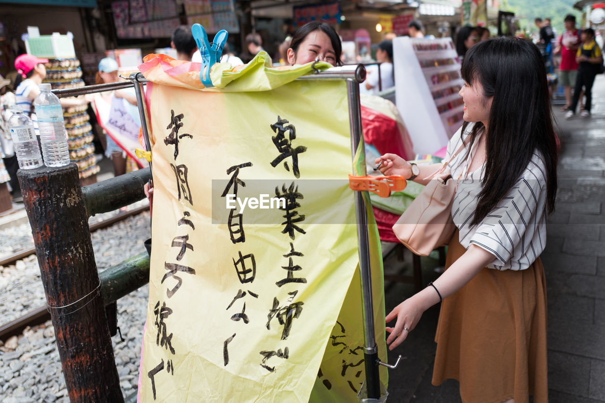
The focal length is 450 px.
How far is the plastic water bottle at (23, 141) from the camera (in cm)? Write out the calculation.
Edge pixels: (16, 104), (31, 168)
Real size: about 27.8 cm
Size in pixels = sqrt((31 - 16)^2 + (168 - 104)^2) = 66 px
Distance from the camera = focal length * real size / size in pixels = 450 * 27.8 / 66 = 189.5 cm
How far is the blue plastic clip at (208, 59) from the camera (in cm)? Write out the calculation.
Edge pixels: (223, 29), (208, 87)
Real size: about 19.9 cm
Size in pixels = sqrt((223 - 208)^2 + (87 - 29)^2) = 60 px
Distance from the camera = focal length * real size / size in pixels = 450 * 19.9 / 60 = 149.2 cm
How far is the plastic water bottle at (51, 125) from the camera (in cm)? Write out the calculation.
Edge pixels: (44, 83), (58, 166)
Real size: about 34.5 cm
Size in pixels = sqrt((58 - 44)^2 + (166 - 83)^2) = 84 px
Distance from the camera = focal length * real size / size in pixels = 450 * 34.5 / 84 = 184.8 cm
